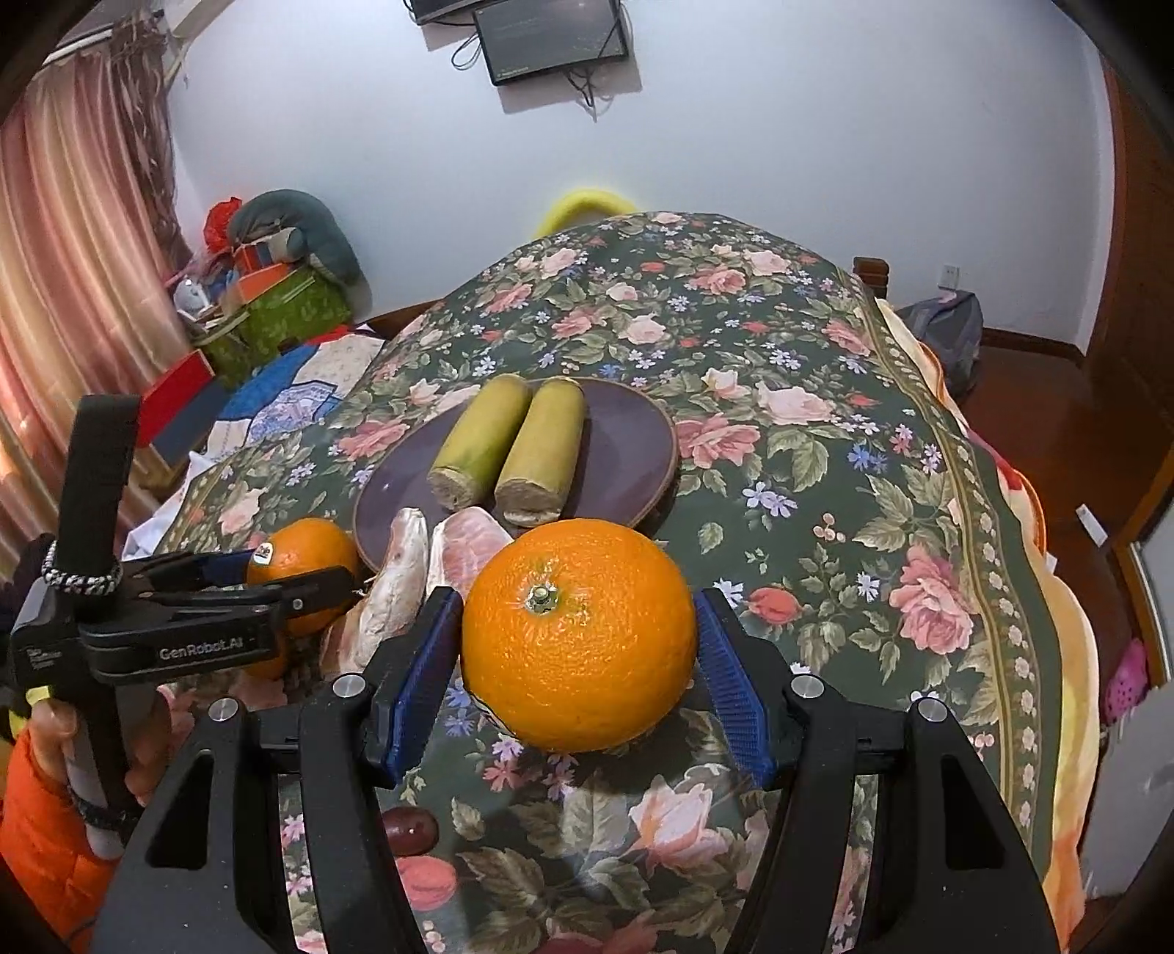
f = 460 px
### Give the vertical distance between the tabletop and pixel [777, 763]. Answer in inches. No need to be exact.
4 inches

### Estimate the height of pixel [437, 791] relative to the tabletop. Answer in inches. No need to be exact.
0 inches

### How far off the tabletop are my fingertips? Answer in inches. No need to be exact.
2 inches

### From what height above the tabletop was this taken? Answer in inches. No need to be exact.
7 inches

